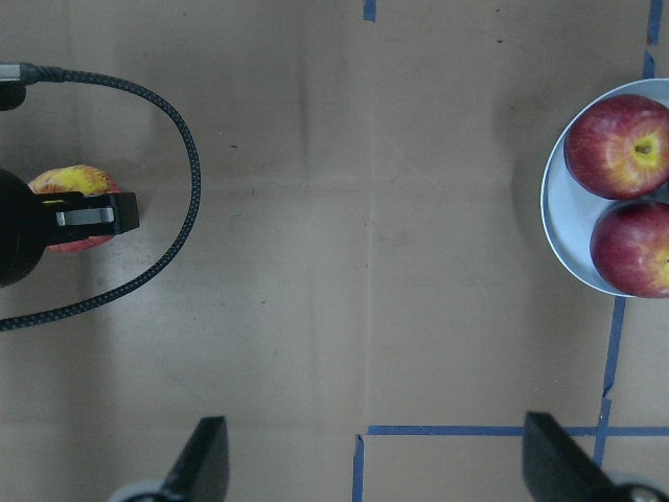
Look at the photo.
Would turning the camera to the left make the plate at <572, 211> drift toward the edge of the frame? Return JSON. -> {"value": "yes"}
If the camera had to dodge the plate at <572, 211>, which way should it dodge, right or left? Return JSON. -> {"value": "left"}
